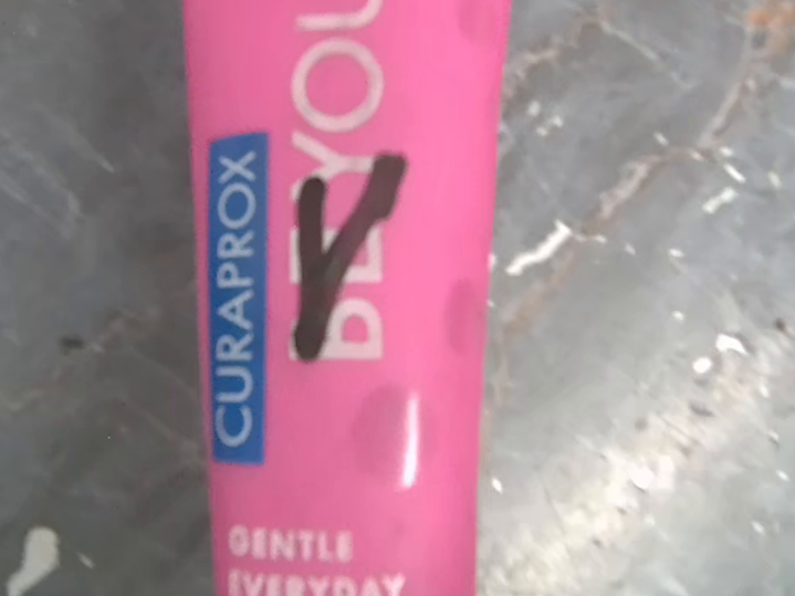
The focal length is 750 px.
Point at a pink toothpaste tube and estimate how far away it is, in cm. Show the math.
Pixel: (343, 140)
Opposite edges: (198, 293), (486, 290)
Size in the image = √((486 − 198)² + (293 − 290)²) = 288 px
Real size ≈ 3.1 cm
Depth = focal length × real size ÷ size in the image = 750 × 3.1 ÷ 288 = 8.1 cm
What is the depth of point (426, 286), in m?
0.08
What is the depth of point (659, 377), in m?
0.13
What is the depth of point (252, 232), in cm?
7.8
